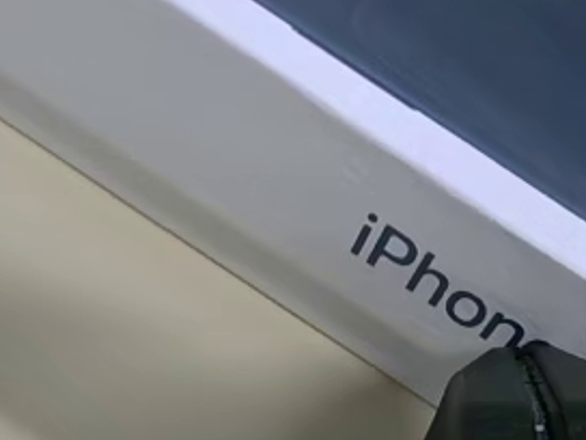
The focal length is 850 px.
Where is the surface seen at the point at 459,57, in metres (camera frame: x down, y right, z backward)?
(-0.021, 0.022, -0.110)

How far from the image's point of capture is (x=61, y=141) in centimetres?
12.1

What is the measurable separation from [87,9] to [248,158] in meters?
0.025

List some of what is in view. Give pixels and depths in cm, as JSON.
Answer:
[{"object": "white box", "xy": [403, 331], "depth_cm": 10.6}]

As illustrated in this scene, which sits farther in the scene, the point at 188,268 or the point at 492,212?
the point at 188,268

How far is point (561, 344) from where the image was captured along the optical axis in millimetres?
95

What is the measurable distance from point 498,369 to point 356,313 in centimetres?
2.6

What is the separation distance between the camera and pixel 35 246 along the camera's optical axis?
11.5 cm

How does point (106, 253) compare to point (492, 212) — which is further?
point (106, 253)

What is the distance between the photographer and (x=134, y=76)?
0.107 meters

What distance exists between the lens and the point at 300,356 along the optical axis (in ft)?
0.370

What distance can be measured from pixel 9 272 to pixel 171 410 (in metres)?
0.027

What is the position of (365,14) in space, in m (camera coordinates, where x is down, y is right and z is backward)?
(-0.026, 0.009, -0.110)

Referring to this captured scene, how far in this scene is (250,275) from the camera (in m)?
0.116

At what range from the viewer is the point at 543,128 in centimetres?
10.4

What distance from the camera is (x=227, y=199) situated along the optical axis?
11.0 cm

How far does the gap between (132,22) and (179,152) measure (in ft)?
0.052
